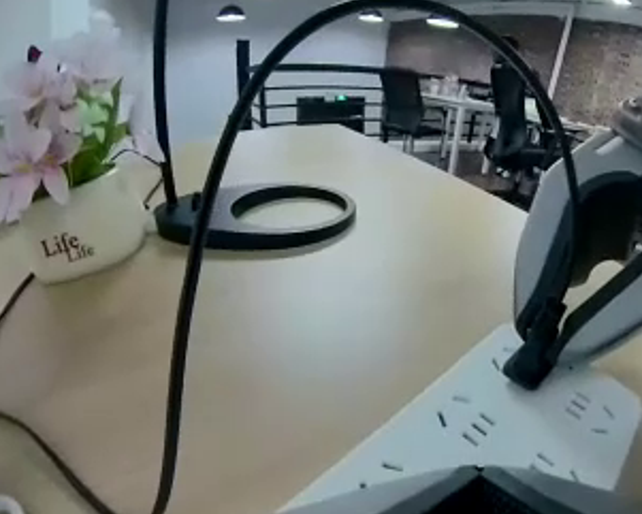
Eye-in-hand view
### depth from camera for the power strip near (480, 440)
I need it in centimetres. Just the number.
10.0

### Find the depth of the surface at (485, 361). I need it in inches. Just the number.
5.3

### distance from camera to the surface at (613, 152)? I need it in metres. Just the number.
0.108

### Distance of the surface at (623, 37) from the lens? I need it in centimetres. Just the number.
232.5

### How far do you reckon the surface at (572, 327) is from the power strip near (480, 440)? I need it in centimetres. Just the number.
6.0

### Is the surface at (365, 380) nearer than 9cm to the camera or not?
No

